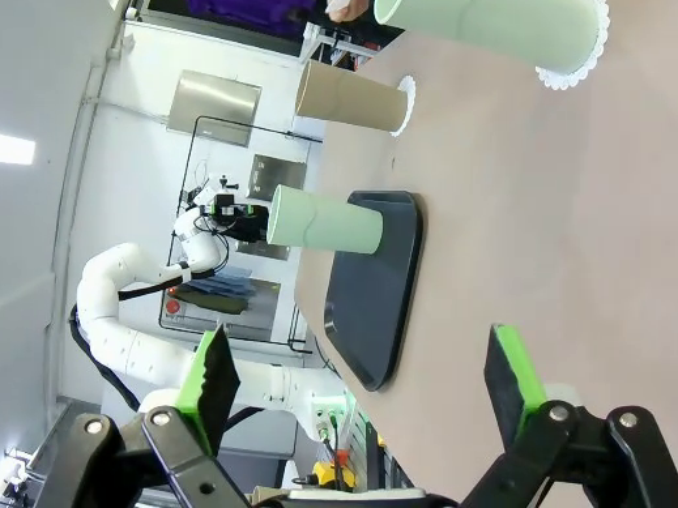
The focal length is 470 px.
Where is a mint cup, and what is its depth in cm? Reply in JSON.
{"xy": [305, 220], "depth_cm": 64.0}
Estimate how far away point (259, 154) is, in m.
4.410
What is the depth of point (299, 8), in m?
2.341
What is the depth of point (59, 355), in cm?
401.5
